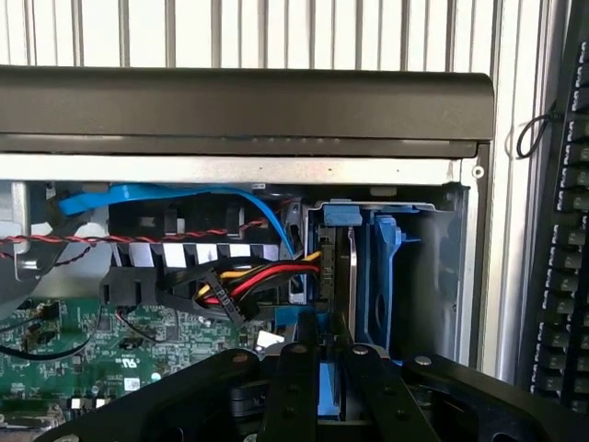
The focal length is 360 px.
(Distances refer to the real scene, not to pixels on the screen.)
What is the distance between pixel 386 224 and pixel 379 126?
56 mm

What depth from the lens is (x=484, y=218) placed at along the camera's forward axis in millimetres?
154

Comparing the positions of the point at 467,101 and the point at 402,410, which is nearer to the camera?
the point at 402,410

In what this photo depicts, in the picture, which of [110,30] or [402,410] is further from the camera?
[110,30]

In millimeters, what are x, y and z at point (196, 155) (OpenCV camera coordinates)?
(-41, -29, 151)

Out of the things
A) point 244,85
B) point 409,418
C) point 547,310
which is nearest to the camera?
point 409,418

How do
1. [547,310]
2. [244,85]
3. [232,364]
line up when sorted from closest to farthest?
[232,364] < [244,85] < [547,310]

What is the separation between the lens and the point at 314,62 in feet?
1.046

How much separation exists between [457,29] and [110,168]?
1.030 feet

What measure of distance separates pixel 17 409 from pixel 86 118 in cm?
31.2

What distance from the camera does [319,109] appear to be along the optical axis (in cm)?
14.6

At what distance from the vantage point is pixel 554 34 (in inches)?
12.43

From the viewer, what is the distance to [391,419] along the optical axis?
7.3cm

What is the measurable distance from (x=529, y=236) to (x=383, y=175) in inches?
10.17

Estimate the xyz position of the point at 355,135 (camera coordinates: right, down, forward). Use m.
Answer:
(0.025, -0.036, 0.147)

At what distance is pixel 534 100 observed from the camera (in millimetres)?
320

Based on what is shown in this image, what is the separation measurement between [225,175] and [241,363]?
78 mm

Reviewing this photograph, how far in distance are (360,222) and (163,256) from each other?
0.132 m

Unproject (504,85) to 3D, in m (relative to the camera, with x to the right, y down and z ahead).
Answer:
(0.187, -0.124, 0.319)

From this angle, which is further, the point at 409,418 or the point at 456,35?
the point at 456,35

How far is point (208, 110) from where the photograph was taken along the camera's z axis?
0.478 feet

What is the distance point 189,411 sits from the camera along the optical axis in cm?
8.6

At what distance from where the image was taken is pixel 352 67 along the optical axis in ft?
1.047
